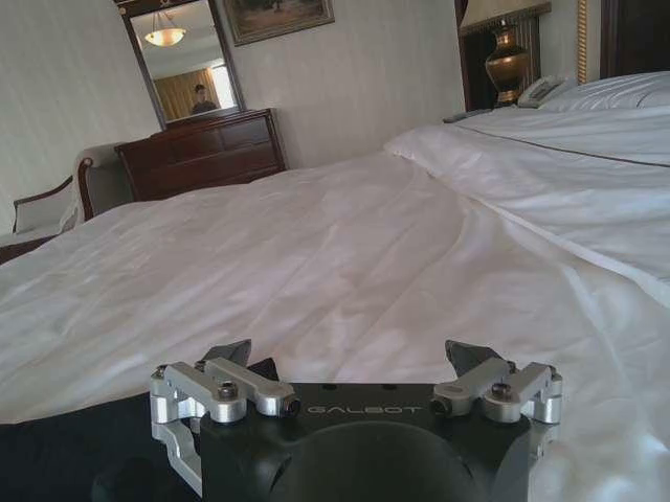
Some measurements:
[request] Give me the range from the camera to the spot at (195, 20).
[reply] 3.057 meters
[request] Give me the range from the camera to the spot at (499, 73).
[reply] 2.131 meters
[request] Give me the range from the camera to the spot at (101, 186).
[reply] 2.895 meters
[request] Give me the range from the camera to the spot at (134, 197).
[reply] 3.110 meters
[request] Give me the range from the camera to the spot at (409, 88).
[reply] 3.352 meters
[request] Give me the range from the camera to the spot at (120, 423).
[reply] 0.348 meters
